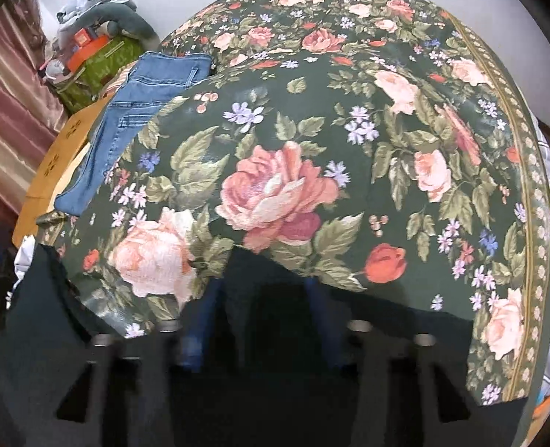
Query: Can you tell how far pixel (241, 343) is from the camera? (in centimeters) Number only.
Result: 10.4
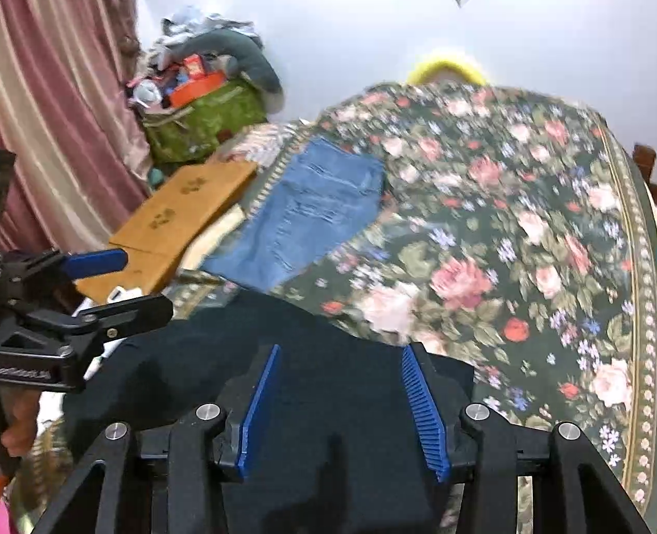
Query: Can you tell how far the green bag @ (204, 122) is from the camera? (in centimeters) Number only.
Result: 133.7
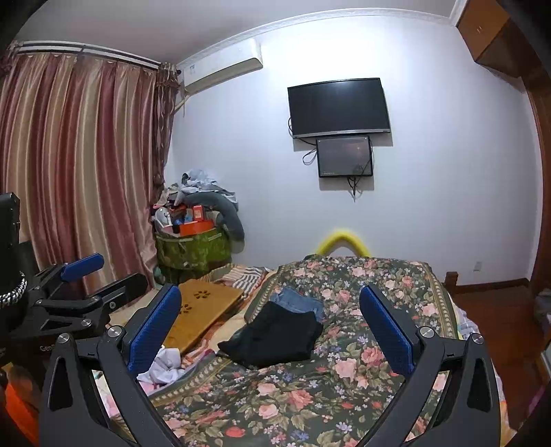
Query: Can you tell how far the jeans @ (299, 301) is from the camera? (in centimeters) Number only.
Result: 73.5
